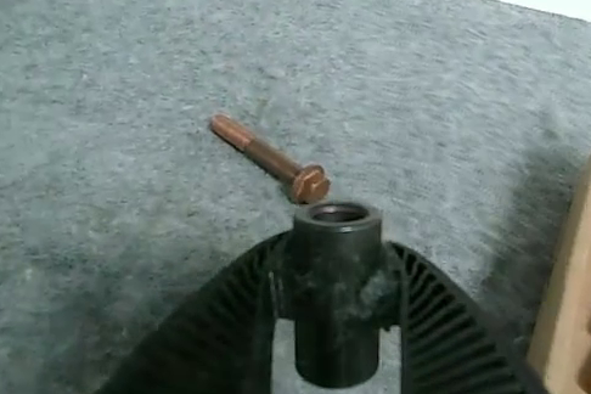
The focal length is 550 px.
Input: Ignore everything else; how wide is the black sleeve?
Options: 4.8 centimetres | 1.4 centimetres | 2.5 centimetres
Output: 2.5 centimetres
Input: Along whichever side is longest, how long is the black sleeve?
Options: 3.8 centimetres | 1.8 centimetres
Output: 3.8 centimetres
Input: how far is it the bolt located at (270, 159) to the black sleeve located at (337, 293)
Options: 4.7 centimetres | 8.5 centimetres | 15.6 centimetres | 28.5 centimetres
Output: 15.6 centimetres
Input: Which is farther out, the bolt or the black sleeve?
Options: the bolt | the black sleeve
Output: the bolt
